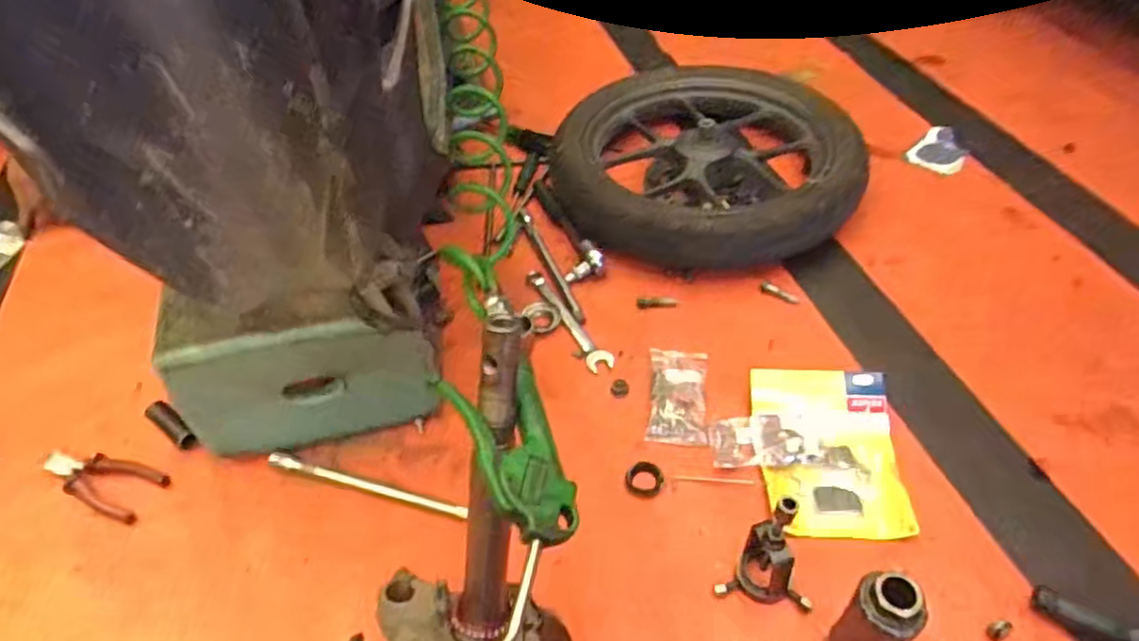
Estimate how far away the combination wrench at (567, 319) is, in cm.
91.8
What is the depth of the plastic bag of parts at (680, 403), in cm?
81.3
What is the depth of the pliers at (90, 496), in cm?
77.1
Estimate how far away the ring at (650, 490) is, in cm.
74.5
